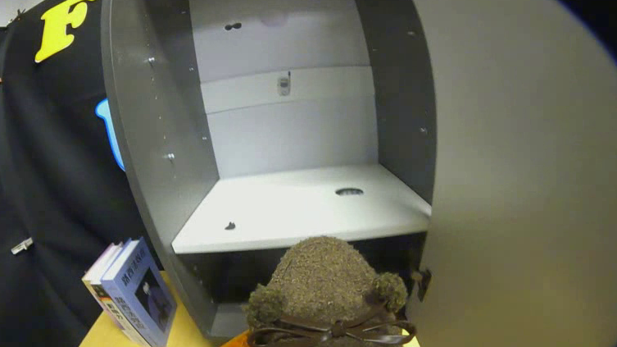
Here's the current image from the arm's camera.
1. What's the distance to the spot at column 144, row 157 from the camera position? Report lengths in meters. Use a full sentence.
In this image, the depth of the spot at column 144, row 157 is roughly 0.25 m.
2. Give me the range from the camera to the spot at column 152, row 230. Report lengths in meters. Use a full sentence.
In camera coordinates, the spot at column 152, row 230 has a depth of 0.25 m.
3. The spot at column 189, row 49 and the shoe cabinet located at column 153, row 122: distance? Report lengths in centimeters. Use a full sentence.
Measured point to point, the spot at column 189, row 49 and the shoe cabinet located at column 153, row 122 are 24 cm apart.
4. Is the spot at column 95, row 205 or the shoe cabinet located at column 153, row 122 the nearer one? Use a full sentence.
In the depth comparison of the spot at column 95, row 205 and the shoe cabinet located at column 153, row 122, the closer one is the shoe cabinet located at column 153, row 122.
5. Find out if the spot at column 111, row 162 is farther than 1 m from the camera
no
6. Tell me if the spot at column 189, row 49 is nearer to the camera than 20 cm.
no
